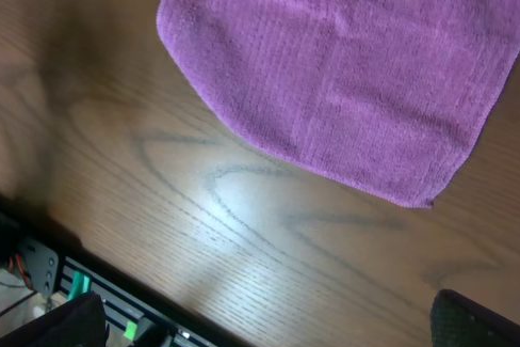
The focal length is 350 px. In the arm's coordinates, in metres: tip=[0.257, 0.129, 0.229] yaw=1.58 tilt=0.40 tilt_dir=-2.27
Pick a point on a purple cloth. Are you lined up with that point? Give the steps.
Purple cloth: at (353, 83)
Going straight down, the gripper lands at: (343, 185)
Error right in the image ≈ 0.005 m
Error up in the image ≈ 0.091 m
Image right, in the arm's axes = (cos(yaw), sin(yaw)) = (cos(1.58), sin(1.58)) = (-0.009, 1.000)
Image up, in the arm's axes = (-sin(yaw), cos(yaw)) = (-1.000, -0.009)
Move = error right × image right + error up × image up = 0.005 × (-0.009, 1.000) + 0.091 × (-1.000, -0.009) = (-0.091, 0.004) m
New position = tip + move = (0.257, 0.129) + (-0.091, 0.004) = (0.166, 0.133) m
Length of the move = √((-0.091)² + 0.004²) = 0.091 m
Lined up (within 0.02 m)? 0.091 ≥ 0.02, so no
